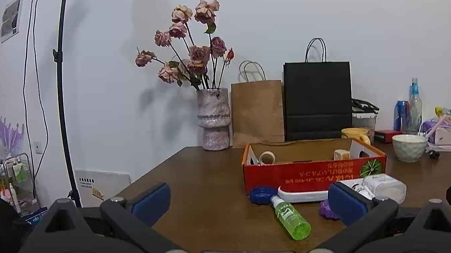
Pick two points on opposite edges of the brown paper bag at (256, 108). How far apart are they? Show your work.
Physical size ≈ 20.6 cm
Edge pixels: (231, 110), (282, 107)
Apparent size = sqrt((282 - 231)^2 + (110 - 107)^2) = 51 px
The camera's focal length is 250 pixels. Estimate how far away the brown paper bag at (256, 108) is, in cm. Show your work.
Depth = focal length * physical size / apparent size = 250 * 20.6 / 51 = 101.0 cm
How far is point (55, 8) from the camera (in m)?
1.07
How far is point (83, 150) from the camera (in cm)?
116.4
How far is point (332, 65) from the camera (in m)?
0.88
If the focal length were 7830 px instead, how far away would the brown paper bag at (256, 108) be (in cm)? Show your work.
Depth = focal length * physical size / apparent size = 7830 * 20.6 / 51 = 3162.7 cm
